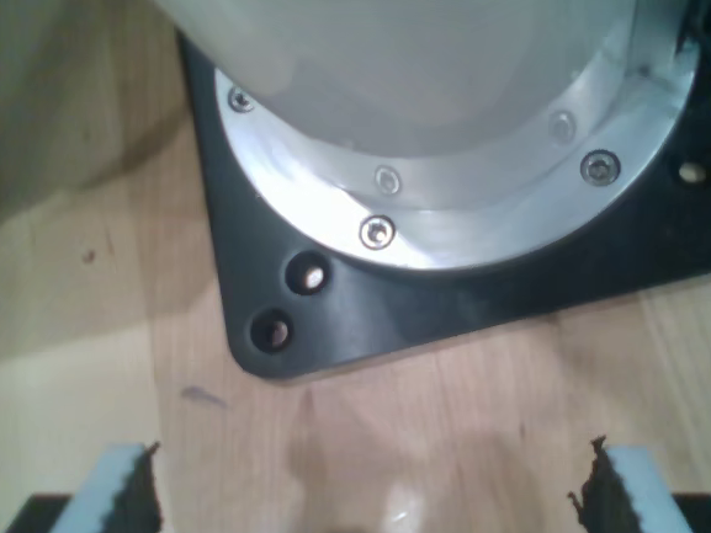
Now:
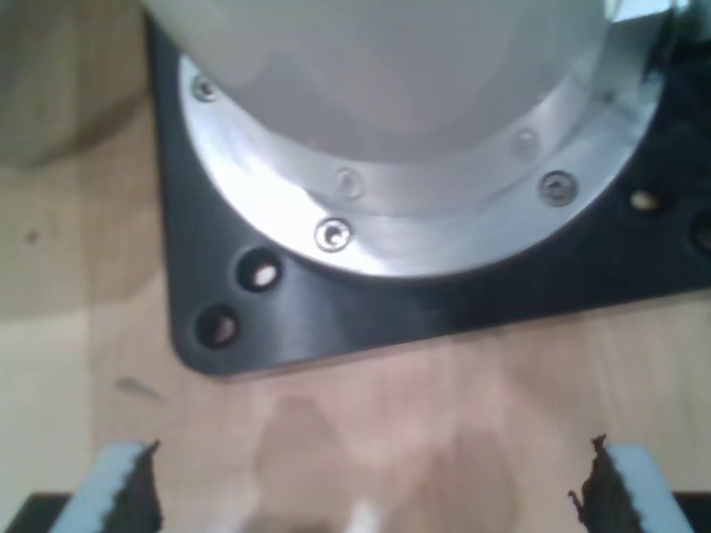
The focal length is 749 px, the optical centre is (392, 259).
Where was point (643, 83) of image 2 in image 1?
[678, 53]
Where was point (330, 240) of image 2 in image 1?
[375, 238]
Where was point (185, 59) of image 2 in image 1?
[218, 72]
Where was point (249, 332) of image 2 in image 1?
[303, 335]
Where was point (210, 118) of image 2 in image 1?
[247, 128]
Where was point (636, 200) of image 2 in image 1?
[684, 172]
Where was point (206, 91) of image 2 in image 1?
[242, 102]
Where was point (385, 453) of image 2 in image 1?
[446, 445]
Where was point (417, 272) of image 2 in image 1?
[464, 263]
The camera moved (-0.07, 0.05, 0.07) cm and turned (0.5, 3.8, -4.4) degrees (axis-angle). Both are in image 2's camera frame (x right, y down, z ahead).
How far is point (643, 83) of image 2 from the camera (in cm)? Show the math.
In image 1: (678, 53)
Lens distortion: small
Corrected for the turn = (678, 53) rotated by (-0.5, -3.8, 4.4) degrees = (636, 85)
Parallax in x = 636 - 643 = -7 px, too small to triangulate
Depth by eye ≈ 17.7 cm
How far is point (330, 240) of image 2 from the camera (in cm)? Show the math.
In image 1: (375, 238)
Lens distortion: small
Corrected for the turn = (375, 238) rotated by (-0.5, -3.8, 4.4) degrees = (327, 241)
Parallax in x = 327 - 330 = -3 px, too small to triangulate
Depth by eye ≈ 18.1 cm
